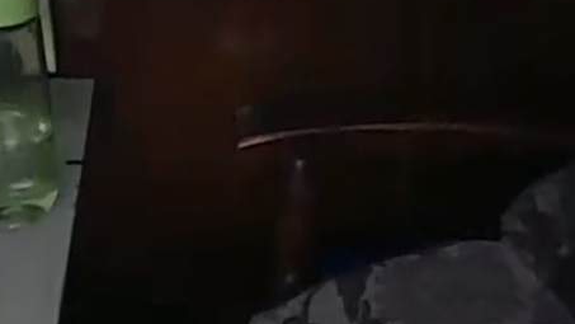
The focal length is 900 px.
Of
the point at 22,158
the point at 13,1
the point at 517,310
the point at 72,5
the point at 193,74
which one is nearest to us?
the point at 13,1

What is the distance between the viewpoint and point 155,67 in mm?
1077

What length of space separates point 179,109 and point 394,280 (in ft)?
1.334

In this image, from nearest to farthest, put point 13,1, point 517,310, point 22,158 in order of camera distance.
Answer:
point 13,1 < point 22,158 < point 517,310

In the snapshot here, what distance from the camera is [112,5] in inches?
37.66

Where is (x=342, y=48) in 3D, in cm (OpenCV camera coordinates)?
(6.9, -14.3, 115.0)

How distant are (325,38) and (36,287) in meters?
0.580

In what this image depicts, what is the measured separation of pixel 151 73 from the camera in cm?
108.4

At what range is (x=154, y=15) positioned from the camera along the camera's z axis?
3.260 ft

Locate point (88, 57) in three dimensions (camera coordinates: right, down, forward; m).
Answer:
(-0.232, -0.121, 1.037)

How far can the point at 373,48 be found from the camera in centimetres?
116.1

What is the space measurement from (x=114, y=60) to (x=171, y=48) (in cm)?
6.9

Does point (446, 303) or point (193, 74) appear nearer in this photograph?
point (446, 303)

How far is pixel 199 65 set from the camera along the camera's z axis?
1.094 m

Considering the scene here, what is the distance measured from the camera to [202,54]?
1078 millimetres

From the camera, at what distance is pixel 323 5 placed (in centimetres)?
105.6

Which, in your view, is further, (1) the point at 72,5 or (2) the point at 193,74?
(2) the point at 193,74

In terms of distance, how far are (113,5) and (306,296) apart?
376 mm

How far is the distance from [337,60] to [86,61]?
323 millimetres

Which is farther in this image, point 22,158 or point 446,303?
point 446,303

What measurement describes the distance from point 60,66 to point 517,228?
1.759 feet

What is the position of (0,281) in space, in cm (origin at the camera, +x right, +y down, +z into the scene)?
(-20.2, 8.4, 62.3)

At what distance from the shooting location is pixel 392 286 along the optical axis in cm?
85.2
